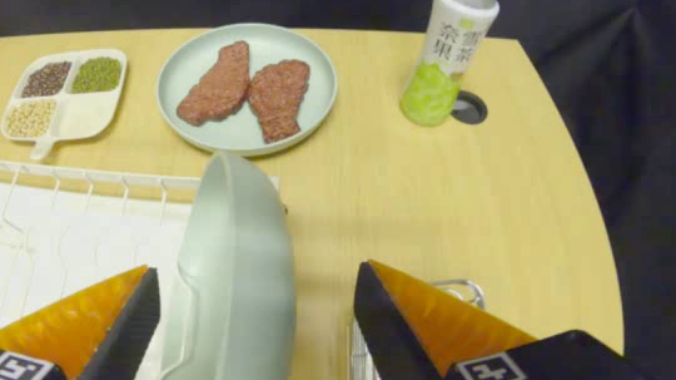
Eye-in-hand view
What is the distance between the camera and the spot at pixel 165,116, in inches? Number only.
15.4
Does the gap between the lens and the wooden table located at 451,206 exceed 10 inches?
yes
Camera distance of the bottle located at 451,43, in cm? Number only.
33.8
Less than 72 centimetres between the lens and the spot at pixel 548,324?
yes
